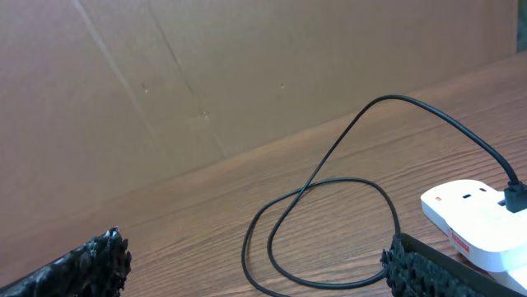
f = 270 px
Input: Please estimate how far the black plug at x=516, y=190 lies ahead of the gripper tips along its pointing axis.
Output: 9.6 cm
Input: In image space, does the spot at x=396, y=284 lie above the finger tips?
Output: no
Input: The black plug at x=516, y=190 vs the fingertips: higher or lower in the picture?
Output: higher
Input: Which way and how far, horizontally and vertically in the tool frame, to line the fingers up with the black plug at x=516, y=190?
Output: right: 19.0 cm, down: 4.0 cm
